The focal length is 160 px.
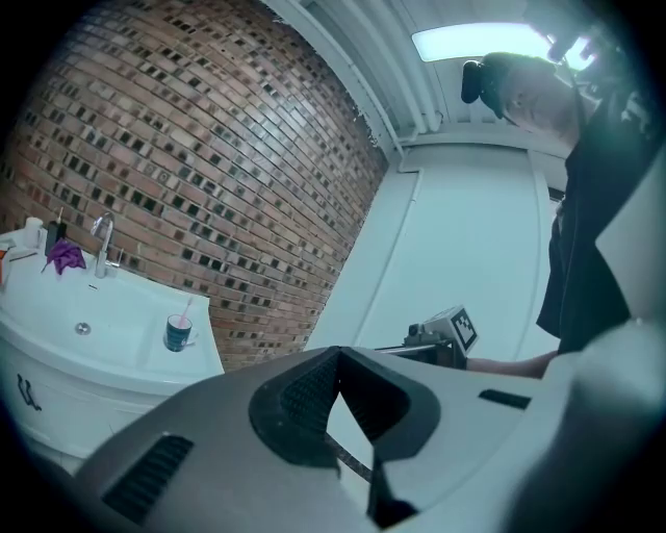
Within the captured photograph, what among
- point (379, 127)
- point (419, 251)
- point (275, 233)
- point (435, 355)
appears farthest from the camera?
point (379, 127)

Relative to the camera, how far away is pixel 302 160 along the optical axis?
0.813 metres

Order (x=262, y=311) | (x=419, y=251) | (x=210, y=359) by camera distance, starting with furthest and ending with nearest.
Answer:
(x=419, y=251)
(x=262, y=311)
(x=210, y=359)

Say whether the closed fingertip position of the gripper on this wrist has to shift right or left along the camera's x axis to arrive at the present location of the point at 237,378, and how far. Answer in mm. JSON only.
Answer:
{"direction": "left", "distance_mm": 53}

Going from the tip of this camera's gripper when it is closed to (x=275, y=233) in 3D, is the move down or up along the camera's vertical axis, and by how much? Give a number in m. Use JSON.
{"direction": "up", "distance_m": 0.255}

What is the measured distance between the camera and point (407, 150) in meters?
1.346

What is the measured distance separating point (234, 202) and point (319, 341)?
1142 mm

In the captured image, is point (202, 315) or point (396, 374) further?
point (202, 315)

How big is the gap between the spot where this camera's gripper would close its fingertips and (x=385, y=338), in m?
0.992

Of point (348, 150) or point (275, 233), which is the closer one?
point (275, 233)

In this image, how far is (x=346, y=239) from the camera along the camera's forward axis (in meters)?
1.284

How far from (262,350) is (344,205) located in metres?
1.232

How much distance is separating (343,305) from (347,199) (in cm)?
83.7

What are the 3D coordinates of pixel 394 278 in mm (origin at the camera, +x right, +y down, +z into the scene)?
(409, 64, 1060)

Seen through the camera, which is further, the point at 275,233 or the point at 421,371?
the point at 275,233

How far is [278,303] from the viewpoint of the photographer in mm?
978

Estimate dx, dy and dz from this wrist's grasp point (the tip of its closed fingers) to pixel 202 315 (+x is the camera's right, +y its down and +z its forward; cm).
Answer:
(-58.5, 14.7, 43.2)

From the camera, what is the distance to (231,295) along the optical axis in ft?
2.444

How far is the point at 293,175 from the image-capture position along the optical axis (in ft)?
2.651

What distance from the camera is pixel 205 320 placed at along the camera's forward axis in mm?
532

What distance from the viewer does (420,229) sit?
3.472 ft

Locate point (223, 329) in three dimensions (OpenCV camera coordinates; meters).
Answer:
(-0.641, 0.341, 0.747)

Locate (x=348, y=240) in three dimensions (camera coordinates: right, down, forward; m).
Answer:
(0.097, -0.239, 1.304)

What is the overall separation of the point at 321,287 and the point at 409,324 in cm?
69.2

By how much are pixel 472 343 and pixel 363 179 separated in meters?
1.374

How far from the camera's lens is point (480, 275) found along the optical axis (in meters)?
0.748

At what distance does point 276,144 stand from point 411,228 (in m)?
1.046
